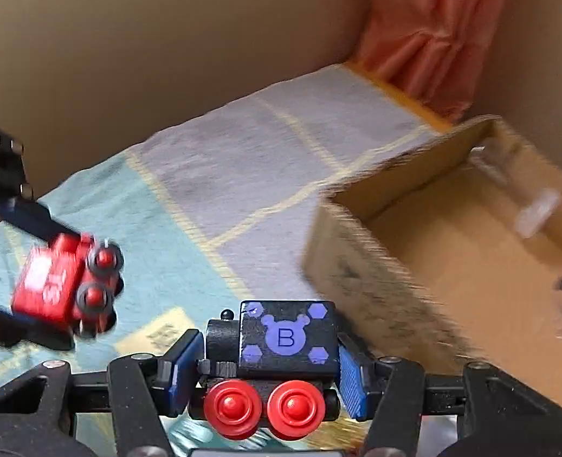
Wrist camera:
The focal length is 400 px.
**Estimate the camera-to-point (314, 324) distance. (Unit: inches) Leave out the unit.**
5.2

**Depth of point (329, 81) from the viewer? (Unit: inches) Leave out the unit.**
18.4

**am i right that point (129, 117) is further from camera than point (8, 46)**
yes

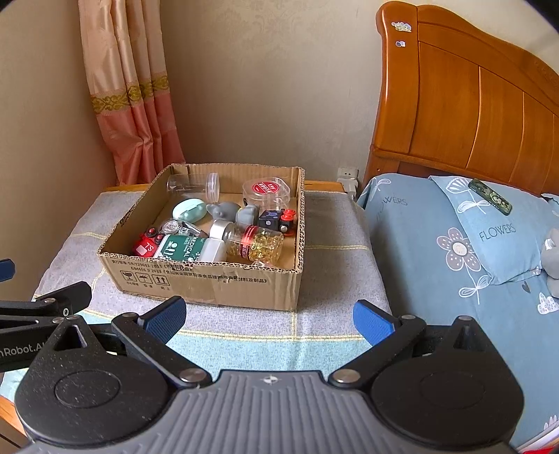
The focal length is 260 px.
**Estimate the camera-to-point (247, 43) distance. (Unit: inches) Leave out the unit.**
28.4

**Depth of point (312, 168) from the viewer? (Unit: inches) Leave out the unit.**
41.2

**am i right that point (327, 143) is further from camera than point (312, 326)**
yes

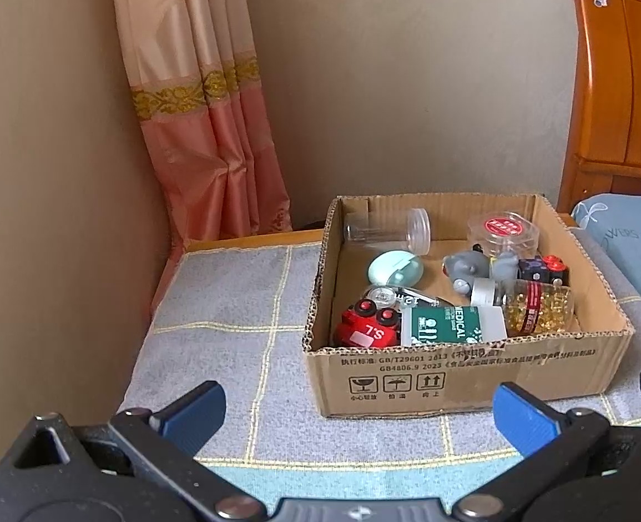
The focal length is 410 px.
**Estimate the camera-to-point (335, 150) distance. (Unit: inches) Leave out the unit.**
40.4

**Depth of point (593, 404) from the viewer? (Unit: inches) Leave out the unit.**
11.0

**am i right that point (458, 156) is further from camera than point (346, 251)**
yes

